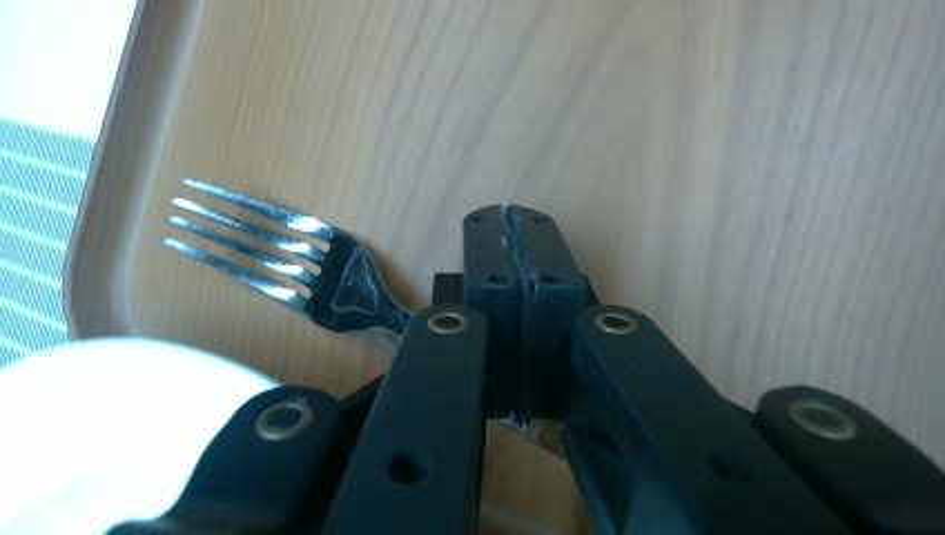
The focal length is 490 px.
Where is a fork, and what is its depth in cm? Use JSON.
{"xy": [348, 304], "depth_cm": 12.2}
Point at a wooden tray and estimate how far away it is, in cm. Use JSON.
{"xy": [716, 130], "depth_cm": 10.0}
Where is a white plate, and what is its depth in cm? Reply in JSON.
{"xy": [119, 404], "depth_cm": 10.8}
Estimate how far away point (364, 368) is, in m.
0.119
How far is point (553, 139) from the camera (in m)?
0.111
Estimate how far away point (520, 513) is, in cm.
9.7
